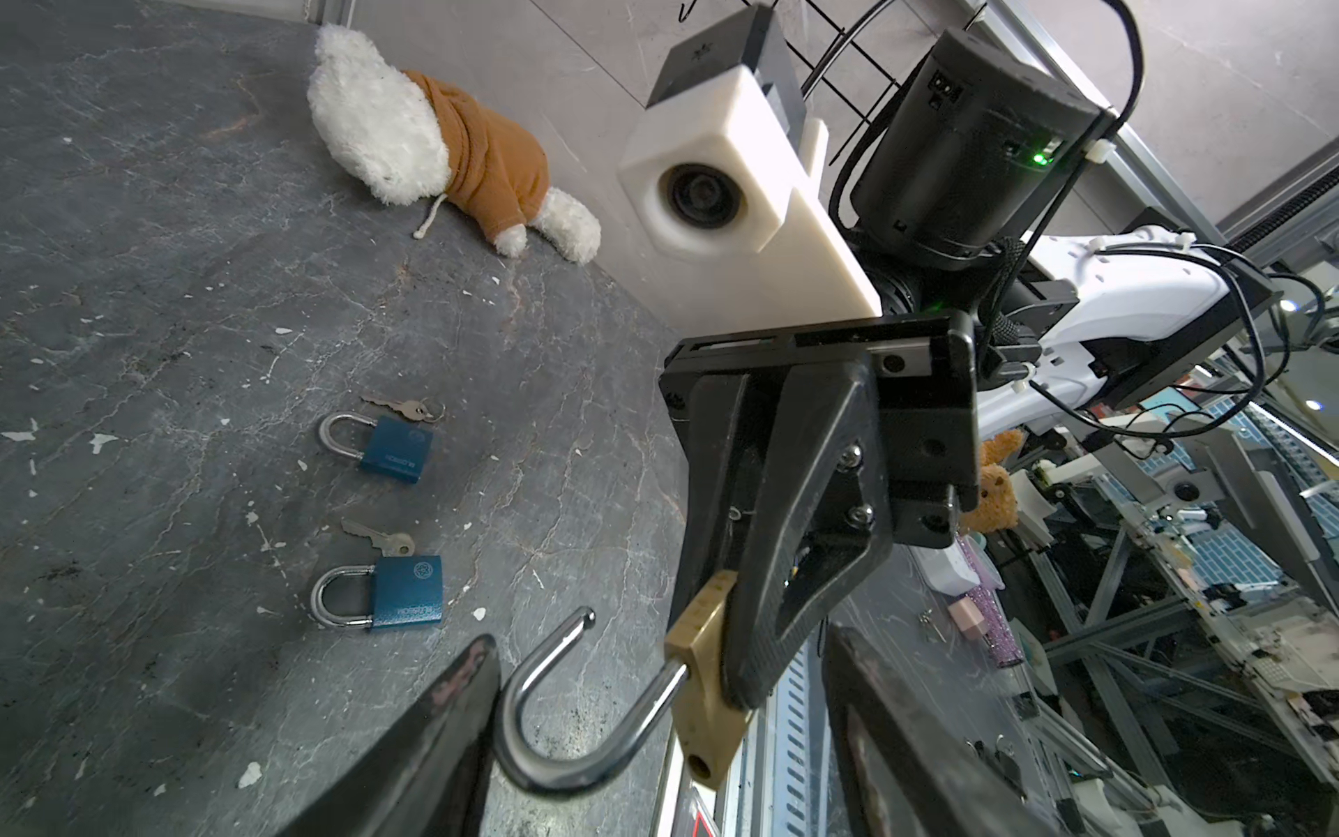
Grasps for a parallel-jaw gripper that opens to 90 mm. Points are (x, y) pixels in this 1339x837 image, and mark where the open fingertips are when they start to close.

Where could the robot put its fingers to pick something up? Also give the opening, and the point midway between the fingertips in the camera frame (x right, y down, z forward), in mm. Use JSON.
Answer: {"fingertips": [[372, 656], [381, 545]], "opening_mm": 57, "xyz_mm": [-162, 104, 259]}

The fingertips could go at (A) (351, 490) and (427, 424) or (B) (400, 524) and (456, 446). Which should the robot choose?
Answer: A

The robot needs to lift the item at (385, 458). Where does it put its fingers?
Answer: [[354, 485], [391, 412]]

